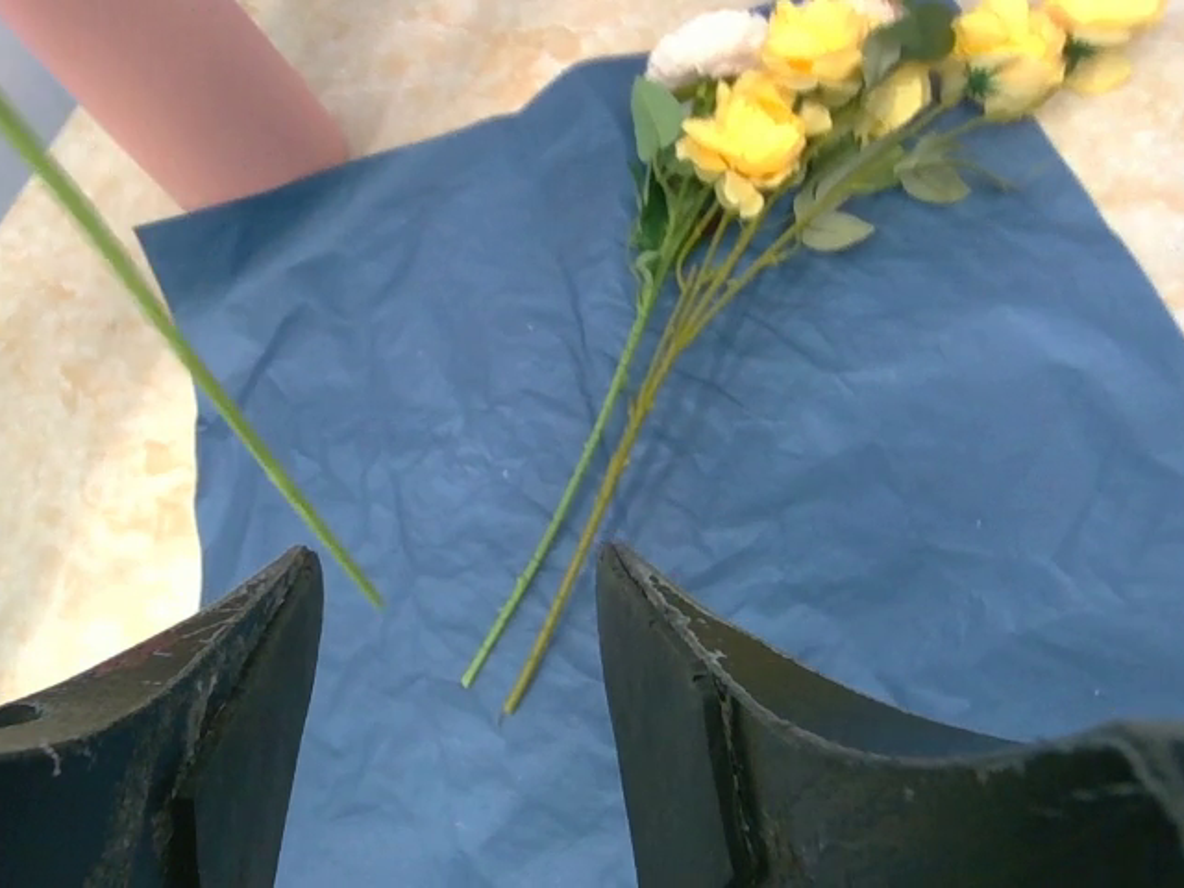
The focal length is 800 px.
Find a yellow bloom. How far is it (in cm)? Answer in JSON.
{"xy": [742, 147], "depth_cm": 39.3}
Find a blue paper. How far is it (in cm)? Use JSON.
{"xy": [944, 485], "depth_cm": 36.7}
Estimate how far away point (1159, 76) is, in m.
0.402
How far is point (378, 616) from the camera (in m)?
0.448
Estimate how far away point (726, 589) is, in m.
0.384
